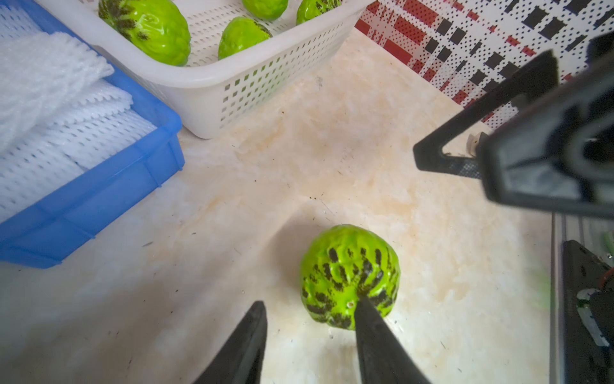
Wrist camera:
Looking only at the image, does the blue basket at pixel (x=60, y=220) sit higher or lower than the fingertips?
In the image, the blue basket at pixel (x=60, y=220) appears higher than the fingertips.
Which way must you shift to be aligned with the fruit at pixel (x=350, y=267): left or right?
Right for the fruit at pixel (x=350, y=267).
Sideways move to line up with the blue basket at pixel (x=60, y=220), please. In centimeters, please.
From here, 15 cm left.
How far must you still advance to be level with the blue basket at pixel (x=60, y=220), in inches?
2 in forward.
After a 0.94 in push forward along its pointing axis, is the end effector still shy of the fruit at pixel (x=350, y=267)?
Yes.
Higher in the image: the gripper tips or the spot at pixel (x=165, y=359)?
In the image, the gripper tips appear higher than the spot at pixel (x=165, y=359).
